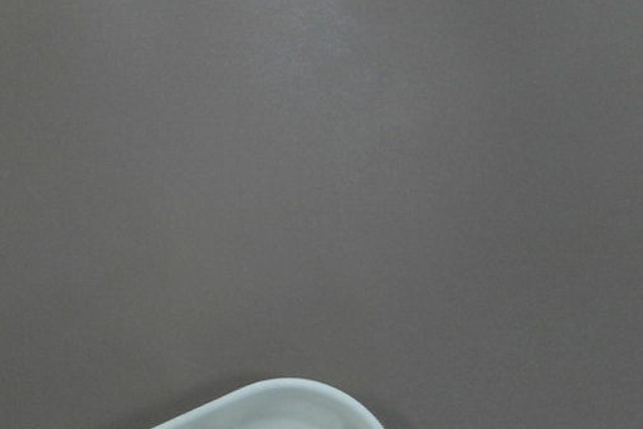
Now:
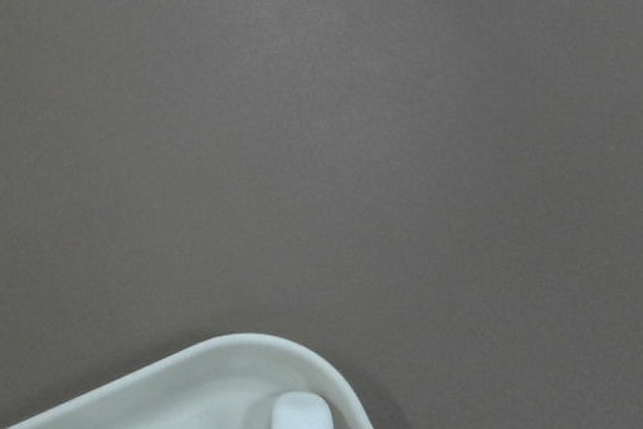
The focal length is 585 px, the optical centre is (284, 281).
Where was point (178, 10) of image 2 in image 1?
[217, 62]
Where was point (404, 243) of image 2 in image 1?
[432, 289]
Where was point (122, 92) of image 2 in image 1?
[165, 141]
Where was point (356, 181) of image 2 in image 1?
[386, 229]
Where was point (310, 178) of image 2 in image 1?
[342, 225]
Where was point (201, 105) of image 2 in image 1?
[240, 154]
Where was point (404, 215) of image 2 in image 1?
[432, 262]
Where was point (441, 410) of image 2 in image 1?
out of view
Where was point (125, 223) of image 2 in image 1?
[168, 267]
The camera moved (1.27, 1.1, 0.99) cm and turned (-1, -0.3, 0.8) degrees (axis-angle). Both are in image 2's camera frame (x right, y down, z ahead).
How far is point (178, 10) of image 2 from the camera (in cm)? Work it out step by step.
Same point in image 1: (217, 62)
Lens distortion: small
With the camera's turn undone = (217, 62) rotated by (1, 0.3, -0.8) degrees = (217, 51)
Shift in y = 51 - 10 = 41 px
Pixels from centre = 51 - 281 = -230 px
Depth = (focal length * move down - pixels from centre * move ahead) / shift = (585 * 1.1 - (-230) * 0.99) / 41 = (643.5 - (-227.7)) / 41 = 871.2 / 41 = 21.2 cm
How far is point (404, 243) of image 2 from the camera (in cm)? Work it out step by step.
Same point in image 1: (432, 289)
Lens distortion: small
With the camera's turn undone = (432, 289) rotated by (1, 0.3, -0.8) degrees = (435, 277)
Shift in y = 277 - 243 = 34 px
Pixels from centre = 277 - 281 = -4 px
Depth = (focal length * move down - pixels from centre * move ahead) / shift = (585 * 1.1 - (-4) * 0.99) / 34 = (643.5 - (-3.96)) / 34 = 647.46 / 34 = 19.0 cm
